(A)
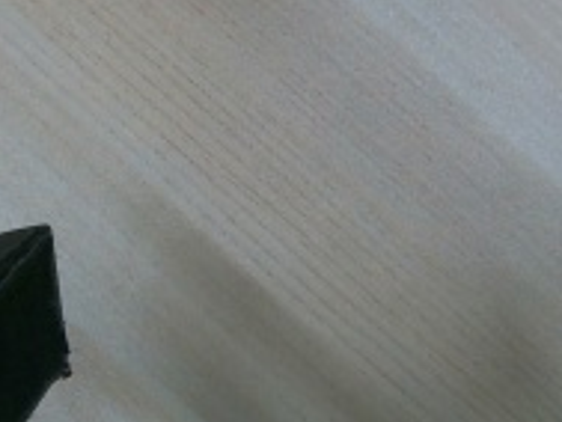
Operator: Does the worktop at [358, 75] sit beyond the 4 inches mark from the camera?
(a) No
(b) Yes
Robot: b
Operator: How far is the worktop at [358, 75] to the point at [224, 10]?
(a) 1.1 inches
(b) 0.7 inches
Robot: a
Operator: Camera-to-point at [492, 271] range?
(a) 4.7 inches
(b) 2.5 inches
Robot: a
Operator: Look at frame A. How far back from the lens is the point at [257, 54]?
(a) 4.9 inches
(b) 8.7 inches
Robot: a
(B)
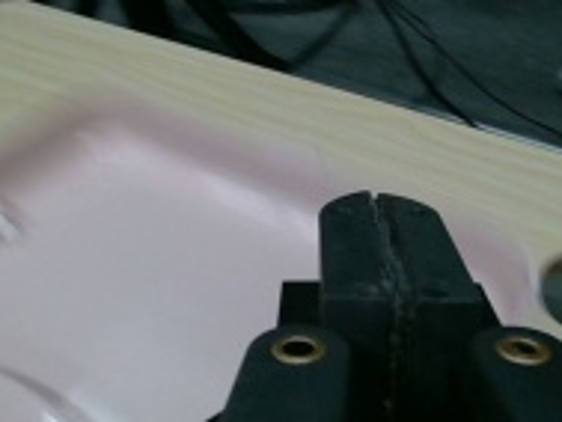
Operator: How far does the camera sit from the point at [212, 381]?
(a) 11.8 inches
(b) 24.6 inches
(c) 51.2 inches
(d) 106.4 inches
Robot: a
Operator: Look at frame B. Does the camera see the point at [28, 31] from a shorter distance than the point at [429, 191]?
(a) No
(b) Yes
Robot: a
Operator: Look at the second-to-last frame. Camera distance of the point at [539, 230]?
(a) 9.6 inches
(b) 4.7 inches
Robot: b
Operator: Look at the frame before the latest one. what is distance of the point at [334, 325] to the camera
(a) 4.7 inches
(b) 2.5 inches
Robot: a
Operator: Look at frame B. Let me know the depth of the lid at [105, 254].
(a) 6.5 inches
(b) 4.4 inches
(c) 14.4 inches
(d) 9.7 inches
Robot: c
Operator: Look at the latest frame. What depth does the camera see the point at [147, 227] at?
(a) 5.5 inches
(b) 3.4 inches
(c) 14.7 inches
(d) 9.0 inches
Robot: c
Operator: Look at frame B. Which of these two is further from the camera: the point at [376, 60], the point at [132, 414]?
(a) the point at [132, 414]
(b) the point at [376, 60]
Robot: b
